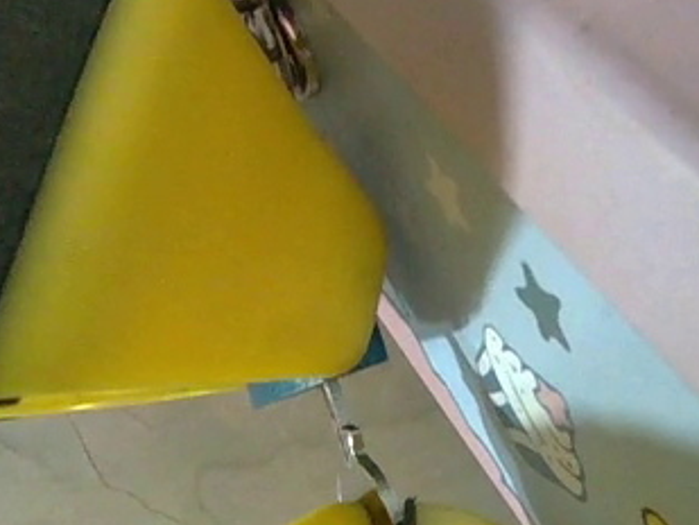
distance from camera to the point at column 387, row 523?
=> Looks like 8.7 centimeters.
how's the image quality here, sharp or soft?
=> Soft and slightly blurry
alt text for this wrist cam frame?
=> A large yellow gripper finger beside a light blue surface printed with stars and a cartoon design.
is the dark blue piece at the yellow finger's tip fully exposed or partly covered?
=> Partly covered
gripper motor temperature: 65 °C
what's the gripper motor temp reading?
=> The gripper motor is reading 65 °C.
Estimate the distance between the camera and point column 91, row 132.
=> 5.7 centimeters or so.
